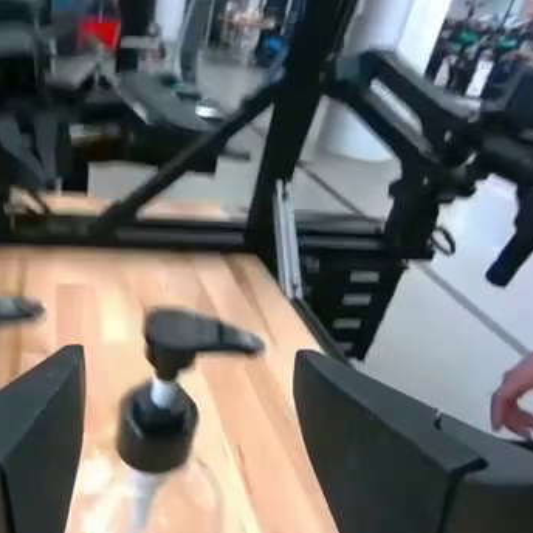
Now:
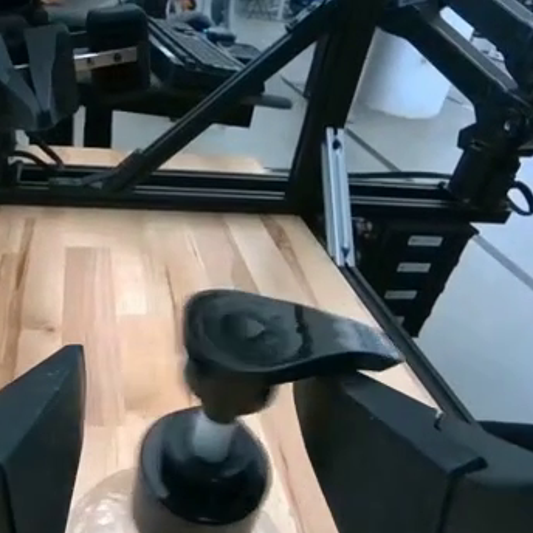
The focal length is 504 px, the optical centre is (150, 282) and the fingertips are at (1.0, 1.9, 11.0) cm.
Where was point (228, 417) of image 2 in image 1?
[170, 375]
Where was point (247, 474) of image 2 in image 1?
[184, 414]
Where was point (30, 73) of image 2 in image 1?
[38, 150]
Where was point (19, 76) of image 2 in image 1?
[29, 152]
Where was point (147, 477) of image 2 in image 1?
[126, 423]
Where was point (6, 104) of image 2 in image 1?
[17, 172]
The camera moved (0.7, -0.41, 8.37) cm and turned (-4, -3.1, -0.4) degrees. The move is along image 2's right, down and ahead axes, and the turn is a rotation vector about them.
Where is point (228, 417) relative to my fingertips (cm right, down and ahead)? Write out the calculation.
Same point in image 1: (170, 375)
Lens distortion: small
Without the rotation = (170, 375) rotated by (4, 3.1, 0.4) degrees = (197, 340)
Parallax in y = 340 - 417 = -77 px
Pixels from centre = 340 - 282 = 58 px
Depth = (focal length × move down - pixels from centre × move ahead) / parallax = (504 × (-0.41) - 58 × 8.37) / (-77) = (-206.64 - 485.46) / (-77) = -692.1 / (-77) = 9.0 cm
Right of the camera = (x - centre x) × depth / focal length = (228 - 150) × 9.0 / 504 = 1.4 cm
Down from the camera = (y - centre y) × depth / focal length = (417 - 282) × 9.0 / 504 = 2.4 cm
Offset = (right, down, depth) - fingertips = (1.4, 2.4, 9.0) - (1.0, 1.9, 11.0) = (0.4, 0.5, -2.0) cm
Between the fingers? yes
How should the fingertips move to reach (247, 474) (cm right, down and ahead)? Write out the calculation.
Same point in image 1: (184, 414)
Lens distortion: small
Without the rotation = (184, 414) rotated by (4, 3.1, 0.4) degrees = (210, 378)
Parallax in y = 378 - 474 = -96 px
Pixels from centre = 378 - 282 = 96 px
Depth = (focal length × move down - pixels from centre × move ahead) / parallax = (504 × (-0.41) - 96 × 8.37) / (-96) = (-206.64 - 803.52) / (-96) = -1010.16 / (-96) = 10.5 cm
Right of the camera = (x - centre x) × depth / focal length = (247 - 150) × 10.5 / 504 = 2.0 cm
Down from the camera = (y - centre y) × depth / focal length = (474 - 282) × 10.5 / 504 = 4.0 cm
Offset = (right, down, depth) - fingertips = (2.0, 4.0, 10.5) - (1.0, 1.9, 11.0) = (1.0, 2.1, -0.5) cm
Between the fingers? no
